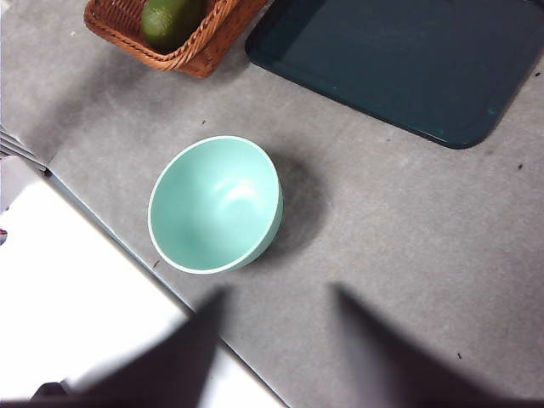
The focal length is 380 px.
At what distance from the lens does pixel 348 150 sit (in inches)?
13.76

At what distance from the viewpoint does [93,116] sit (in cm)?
48.1

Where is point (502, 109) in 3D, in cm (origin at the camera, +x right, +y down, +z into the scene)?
(17.9, -7.5, 30.8)

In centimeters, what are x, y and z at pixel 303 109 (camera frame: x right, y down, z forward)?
(2.5, -9.3, 38.1)

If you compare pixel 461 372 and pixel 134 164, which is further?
pixel 134 164

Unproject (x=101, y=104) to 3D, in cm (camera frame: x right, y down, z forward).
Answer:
(-22.2, -12.3, 48.2)

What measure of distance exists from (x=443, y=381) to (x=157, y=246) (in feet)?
0.891

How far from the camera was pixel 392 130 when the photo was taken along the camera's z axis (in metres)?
0.341

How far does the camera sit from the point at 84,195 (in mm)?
441

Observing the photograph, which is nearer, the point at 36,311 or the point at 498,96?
the point at 498,96

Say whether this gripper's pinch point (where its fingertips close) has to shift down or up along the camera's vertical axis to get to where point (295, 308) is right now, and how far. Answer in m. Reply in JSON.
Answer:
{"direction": "down", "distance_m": 0.059}

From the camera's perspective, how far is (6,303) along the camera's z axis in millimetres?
425

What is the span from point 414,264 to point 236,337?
0.159m

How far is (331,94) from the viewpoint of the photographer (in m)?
0.371

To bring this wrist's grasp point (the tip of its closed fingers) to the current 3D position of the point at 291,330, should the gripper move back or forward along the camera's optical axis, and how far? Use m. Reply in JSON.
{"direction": "forward", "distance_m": 0.191}

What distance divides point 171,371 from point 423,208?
0.902ft

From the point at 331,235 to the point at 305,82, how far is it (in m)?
0.161

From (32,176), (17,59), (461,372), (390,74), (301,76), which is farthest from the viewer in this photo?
(17,59)

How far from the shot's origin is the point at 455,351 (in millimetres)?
271

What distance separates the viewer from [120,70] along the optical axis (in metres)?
0.493

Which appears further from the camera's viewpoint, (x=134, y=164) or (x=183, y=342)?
(x=134, y=164)

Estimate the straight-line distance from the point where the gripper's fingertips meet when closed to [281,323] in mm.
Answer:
207

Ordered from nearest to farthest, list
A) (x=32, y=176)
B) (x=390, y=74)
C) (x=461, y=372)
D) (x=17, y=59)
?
(x=461, y=372)
(x=390, y=74)
(x=32, y=176)
(x=17, y=59)

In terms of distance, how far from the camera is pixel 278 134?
15.03 inches

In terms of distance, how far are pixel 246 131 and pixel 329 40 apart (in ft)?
0.411

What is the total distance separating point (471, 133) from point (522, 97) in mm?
52

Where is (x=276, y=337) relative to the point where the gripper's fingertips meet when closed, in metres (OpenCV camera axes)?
(-0.003, 0.081, 0.192)
